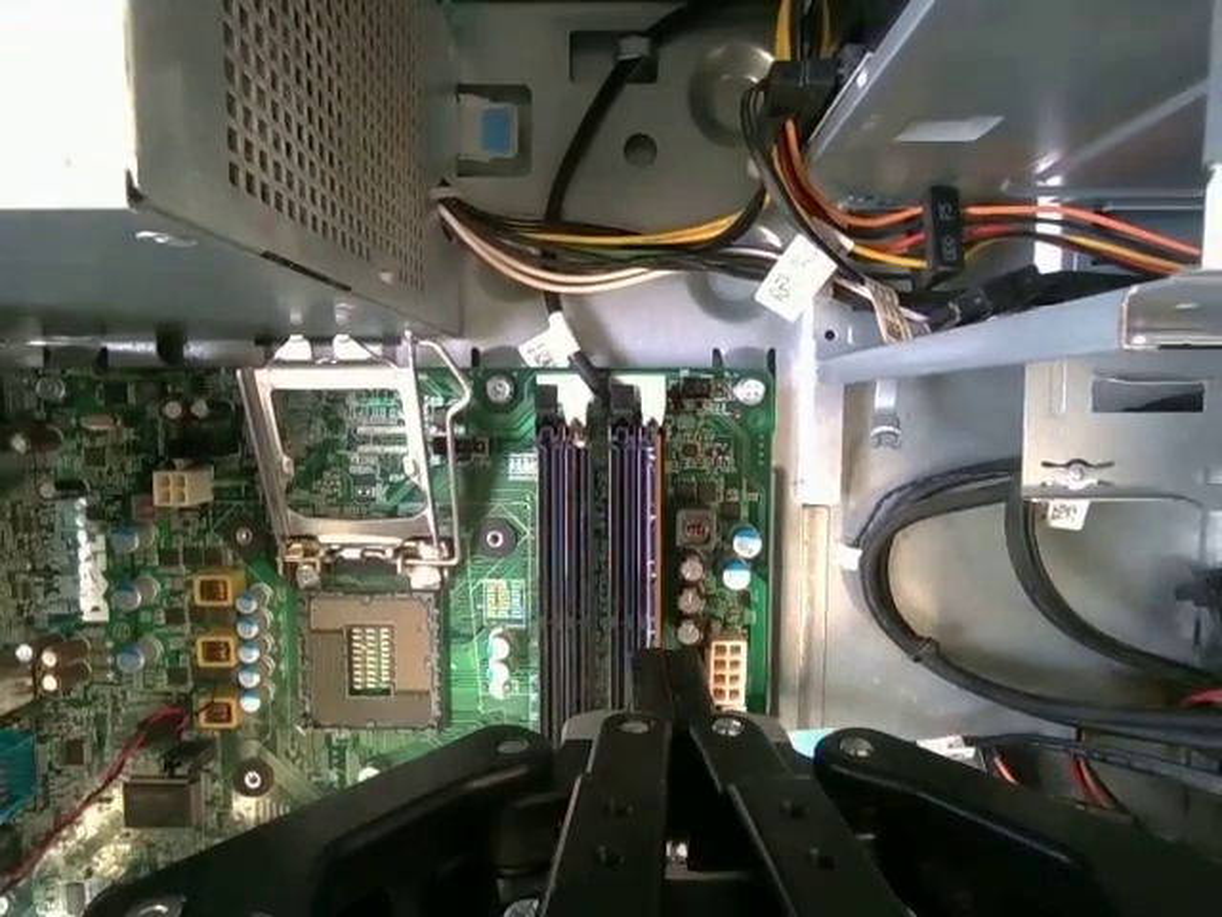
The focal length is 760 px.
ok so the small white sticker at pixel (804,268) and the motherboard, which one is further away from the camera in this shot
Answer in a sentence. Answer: That's the motherboard.
